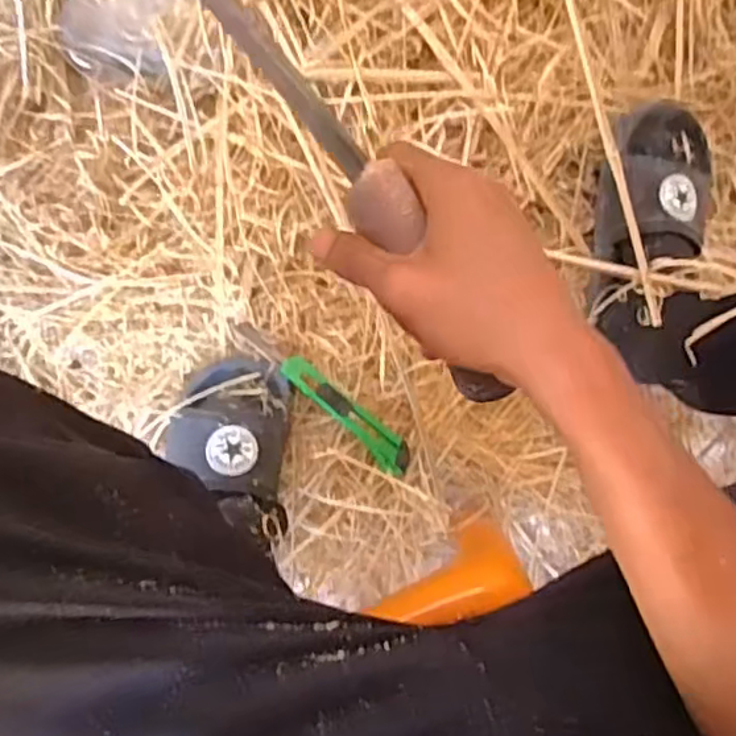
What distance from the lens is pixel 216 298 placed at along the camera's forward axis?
0.69 meters

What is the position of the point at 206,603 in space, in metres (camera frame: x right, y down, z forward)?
(-0.062, 0.091, 0.299)

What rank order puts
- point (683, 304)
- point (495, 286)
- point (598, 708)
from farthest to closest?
1. point (683, 304)
2. point (598, 708)
3. point (495, 286)

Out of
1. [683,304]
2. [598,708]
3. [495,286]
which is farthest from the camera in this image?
[683,304]

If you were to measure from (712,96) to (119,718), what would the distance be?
72.9 centimetres

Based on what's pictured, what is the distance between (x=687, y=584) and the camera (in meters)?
0.31

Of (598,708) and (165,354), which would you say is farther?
(165,354)

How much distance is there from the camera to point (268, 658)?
320 millimetres

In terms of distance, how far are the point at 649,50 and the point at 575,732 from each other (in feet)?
2.01

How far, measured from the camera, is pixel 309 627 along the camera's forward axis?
1.118 feet

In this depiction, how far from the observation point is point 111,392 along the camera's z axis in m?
0.69

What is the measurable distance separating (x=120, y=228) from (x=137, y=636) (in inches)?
19.60

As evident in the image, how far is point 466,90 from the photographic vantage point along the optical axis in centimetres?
69.2

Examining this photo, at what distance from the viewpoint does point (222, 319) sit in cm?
69.9

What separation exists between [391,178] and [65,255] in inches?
17.40

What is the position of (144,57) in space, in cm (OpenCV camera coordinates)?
(-20.1, -27.9, 69.9)

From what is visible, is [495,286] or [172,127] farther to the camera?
[172,127]

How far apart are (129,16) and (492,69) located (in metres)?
0.32

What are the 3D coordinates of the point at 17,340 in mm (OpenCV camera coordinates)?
(-308, -24, 685)

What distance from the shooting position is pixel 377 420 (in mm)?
701

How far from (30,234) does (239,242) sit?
0.17 m

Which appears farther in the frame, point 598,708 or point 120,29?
point 120,29

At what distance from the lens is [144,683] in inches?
10.83
